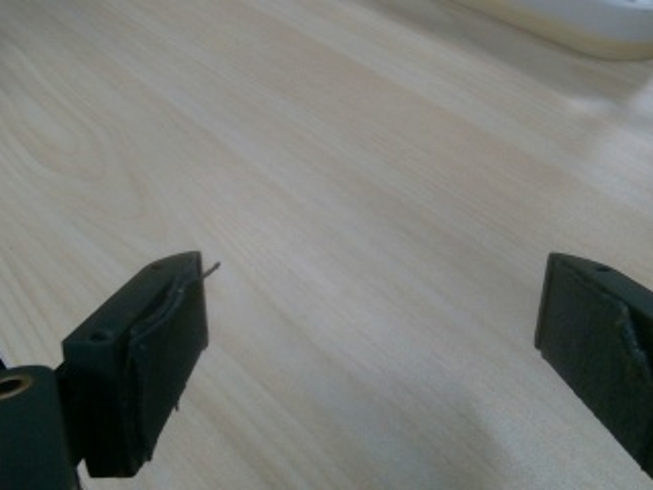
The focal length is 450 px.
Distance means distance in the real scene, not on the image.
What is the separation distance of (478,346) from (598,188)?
8.5cm

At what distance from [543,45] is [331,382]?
196 millimetres

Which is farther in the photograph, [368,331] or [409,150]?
[409,150]

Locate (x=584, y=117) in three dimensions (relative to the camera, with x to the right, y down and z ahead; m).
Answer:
(0.112, -0.055, 0.190)

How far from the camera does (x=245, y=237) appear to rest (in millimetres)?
162

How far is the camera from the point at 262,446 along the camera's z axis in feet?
0.405

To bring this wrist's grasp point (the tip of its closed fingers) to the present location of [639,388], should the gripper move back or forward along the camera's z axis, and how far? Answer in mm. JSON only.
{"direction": "back", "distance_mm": 44}

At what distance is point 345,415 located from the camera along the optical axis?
12.7cm

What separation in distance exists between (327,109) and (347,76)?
25mm

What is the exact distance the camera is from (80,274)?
157 millimetres

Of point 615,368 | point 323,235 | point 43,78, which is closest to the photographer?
point 615,368

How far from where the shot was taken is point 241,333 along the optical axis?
0.142 metres

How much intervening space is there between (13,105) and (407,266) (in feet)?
0.657

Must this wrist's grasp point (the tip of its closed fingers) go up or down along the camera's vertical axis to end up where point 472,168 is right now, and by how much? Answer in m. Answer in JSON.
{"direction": "up", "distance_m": 0.037}

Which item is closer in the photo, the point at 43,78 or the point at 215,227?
the point at 215,227

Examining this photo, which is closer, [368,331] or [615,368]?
[615,368]

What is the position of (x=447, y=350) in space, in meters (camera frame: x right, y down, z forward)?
(0.037, 0.032, 0.136)

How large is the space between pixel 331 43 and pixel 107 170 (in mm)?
125

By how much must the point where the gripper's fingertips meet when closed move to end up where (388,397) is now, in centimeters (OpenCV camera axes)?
(0.8, 3.8, 1.7)

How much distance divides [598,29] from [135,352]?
0.238 m

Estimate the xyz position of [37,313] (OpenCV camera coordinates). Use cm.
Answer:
(-9.7, 2.3, 15.0)

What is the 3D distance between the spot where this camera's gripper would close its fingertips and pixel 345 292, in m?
0.038

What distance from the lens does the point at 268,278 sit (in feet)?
0.500

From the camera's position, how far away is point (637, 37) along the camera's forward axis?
0.656 ft

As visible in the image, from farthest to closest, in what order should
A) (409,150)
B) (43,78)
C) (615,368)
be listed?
1. (43,78)
2. (409,150)
3. (615,368)

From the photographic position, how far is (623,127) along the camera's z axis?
0.611 ft

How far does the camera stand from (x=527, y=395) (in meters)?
0.128
